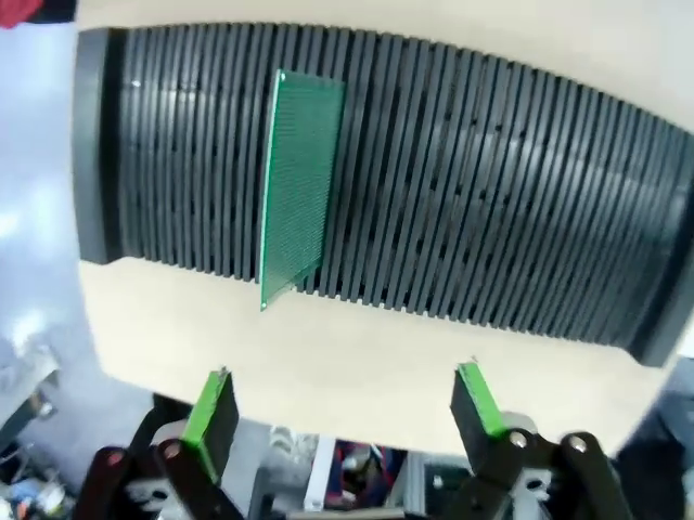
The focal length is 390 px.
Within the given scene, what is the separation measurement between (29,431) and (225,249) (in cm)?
343.0

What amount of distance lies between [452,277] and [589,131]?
5.35 inches

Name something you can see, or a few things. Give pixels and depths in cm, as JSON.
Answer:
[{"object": "PCB", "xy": [298, 184], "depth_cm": 20.6}]

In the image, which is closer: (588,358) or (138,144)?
(138,144)

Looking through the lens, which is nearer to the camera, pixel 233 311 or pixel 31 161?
pixel 233 311

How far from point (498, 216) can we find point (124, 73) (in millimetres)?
277

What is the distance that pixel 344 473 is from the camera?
1482 millimetres

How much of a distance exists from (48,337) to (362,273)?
2208 millimetres

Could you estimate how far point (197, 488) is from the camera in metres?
0.080

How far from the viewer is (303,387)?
33.7 centimetres

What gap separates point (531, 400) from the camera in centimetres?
30.6

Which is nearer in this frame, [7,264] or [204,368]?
[204,368]

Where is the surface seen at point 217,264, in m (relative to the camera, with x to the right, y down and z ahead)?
(-0.095, -0.001, 0.279)

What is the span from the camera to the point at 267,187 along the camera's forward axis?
177 millimetres

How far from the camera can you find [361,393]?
0.328 m

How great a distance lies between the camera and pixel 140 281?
31.9 cm

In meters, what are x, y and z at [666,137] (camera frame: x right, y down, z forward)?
(0.221, -0.089, 0.195)

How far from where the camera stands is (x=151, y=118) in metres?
0.239
